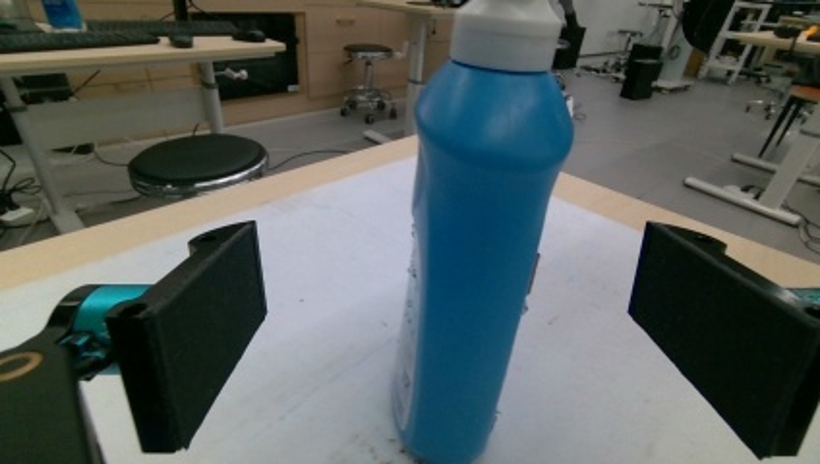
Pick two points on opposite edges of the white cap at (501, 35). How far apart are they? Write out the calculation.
Physical size ≈ 3.1 cm
Edges: (451, 35), (557, 35)
Size in pixels = 557 − 451 = 106 px
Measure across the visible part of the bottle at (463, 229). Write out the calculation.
Physical size ≈ 4.3 cm
Edges: (413, 225), (540, 236)
Size in pixels = √((540 − 413)² + (236 − 225)²) = 127 px
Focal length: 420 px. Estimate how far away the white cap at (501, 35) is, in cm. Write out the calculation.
Depth = focal length × physical size / size in pixels = 420 × 3.1 / 106 = 12.3 cm
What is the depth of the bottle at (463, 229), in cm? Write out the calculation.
Depth = focal length × physical size / size in pixels = 420 × 4.3 / 127 = 14.2 cm
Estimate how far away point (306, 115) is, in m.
2.671
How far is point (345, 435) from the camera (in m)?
0.204
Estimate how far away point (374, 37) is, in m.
2.791
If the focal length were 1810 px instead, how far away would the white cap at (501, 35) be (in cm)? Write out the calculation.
Depth = focal length × physical size / size in pixels = 1810 × 3.1 / 106 = 52.9 cm
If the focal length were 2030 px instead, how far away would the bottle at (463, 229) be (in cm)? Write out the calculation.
Depth = focal length × physical size / size in pixels = 2030 × 4.3 / 127 = 68.7 cm
